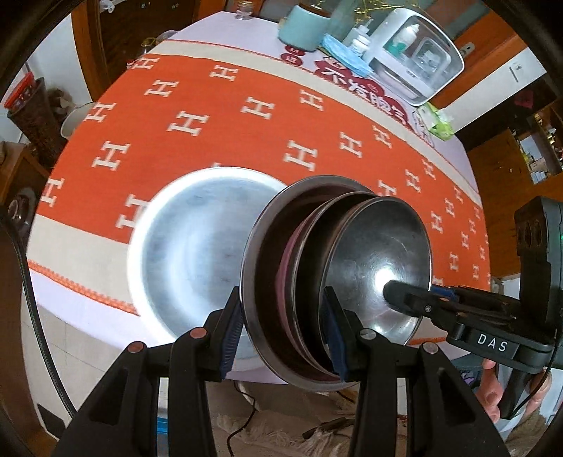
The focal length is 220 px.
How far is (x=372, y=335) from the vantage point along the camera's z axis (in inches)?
2.89

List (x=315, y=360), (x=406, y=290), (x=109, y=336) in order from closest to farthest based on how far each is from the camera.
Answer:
(x=315, y=360)
(x=406, y=290)
(x=109, y=336)

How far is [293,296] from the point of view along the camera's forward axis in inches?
3.92

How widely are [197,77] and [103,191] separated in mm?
247

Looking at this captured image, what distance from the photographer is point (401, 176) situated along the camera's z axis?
380 millimetres

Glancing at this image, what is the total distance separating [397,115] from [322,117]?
0.994 feet

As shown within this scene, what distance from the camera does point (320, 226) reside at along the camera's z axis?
108mm

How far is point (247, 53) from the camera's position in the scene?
335 mm

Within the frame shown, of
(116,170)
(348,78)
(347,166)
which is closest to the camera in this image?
(116,170)

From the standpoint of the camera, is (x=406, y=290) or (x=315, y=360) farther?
(x=406, y=290)

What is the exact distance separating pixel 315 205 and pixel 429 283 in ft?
0.365

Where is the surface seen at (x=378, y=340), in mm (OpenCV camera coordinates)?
(38, 39, 70)

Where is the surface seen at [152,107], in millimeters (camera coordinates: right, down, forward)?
(-193, -198, 241)

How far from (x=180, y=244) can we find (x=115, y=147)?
6.94 inches

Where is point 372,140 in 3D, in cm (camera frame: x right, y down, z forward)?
(18.7, -19.8, 37.7)

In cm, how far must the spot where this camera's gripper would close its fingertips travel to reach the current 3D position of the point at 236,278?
10.1

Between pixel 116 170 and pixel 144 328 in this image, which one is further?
pixel 116 170

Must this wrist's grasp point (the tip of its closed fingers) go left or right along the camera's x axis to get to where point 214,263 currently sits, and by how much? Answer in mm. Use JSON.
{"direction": "left", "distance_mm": 69}

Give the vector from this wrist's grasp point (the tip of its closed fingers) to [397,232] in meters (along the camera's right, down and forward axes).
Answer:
(0.087, -0.039, 0.013)

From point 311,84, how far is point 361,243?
39.1 cm

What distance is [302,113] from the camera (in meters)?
0.330

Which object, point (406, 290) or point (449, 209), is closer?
point (406, 290)

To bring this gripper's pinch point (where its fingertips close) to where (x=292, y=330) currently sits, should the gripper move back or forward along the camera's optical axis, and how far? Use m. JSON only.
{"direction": "back", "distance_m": 0.030}

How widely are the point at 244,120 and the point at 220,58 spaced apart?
195mm

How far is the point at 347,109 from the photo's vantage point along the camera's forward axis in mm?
378

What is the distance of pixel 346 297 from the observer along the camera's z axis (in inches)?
5.65

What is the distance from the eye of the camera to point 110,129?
21.3cm
